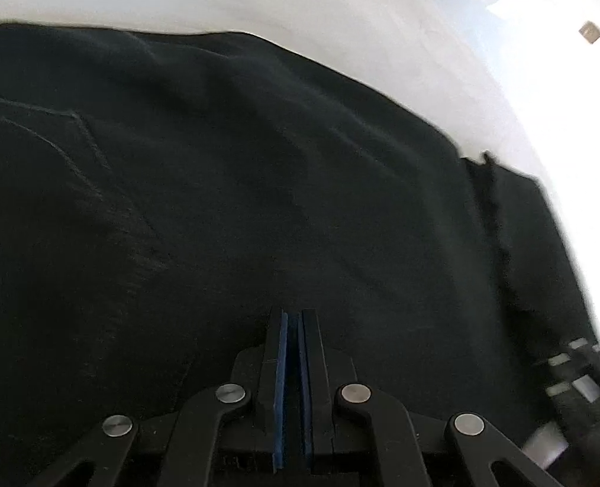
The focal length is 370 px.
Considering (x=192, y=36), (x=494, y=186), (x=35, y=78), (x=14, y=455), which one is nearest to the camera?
(x=14, y=455)

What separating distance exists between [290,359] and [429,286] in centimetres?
9.2

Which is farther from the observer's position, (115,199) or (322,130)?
(322,130)

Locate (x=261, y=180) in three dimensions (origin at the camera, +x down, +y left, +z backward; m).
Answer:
(-0.024, 0.015, -0.140)

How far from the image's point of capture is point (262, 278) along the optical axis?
4.86 inches

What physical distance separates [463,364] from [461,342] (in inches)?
0.45

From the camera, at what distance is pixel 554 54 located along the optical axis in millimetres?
1106

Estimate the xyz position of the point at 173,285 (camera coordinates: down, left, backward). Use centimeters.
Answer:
(1.3, 4.0, -11.0)

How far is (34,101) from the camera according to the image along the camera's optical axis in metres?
0.10

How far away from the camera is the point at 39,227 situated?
9.0cm

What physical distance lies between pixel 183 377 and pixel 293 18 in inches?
10.74

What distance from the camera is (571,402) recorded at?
13.6 centimetres

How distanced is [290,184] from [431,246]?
8.4cm

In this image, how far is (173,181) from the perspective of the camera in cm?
12.2

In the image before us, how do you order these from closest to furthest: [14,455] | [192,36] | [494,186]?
[14,455], [192,36], [494,186]

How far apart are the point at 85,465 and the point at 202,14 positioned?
231 millimetres

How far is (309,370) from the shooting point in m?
0.09

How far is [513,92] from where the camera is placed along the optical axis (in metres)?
1.29

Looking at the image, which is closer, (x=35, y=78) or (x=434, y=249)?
(x=35, y=78)

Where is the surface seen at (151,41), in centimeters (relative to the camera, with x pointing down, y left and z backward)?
(-9.7, 7.1, -14.5)

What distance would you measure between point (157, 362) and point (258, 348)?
31 millimetres

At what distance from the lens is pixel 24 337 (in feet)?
0.26

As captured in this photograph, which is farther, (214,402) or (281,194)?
(281,194)
